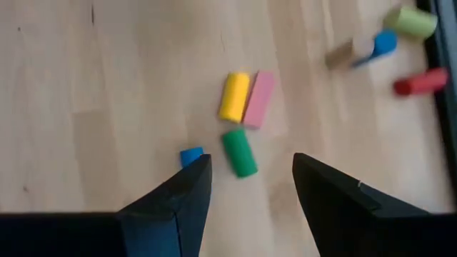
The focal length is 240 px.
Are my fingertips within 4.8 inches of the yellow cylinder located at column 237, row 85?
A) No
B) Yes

A) No

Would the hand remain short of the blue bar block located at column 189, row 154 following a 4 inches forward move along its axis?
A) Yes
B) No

A) Yes

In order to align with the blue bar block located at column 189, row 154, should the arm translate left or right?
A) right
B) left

B) left

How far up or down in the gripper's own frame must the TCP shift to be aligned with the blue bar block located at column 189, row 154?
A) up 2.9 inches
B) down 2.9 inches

B) down 2.9 inches

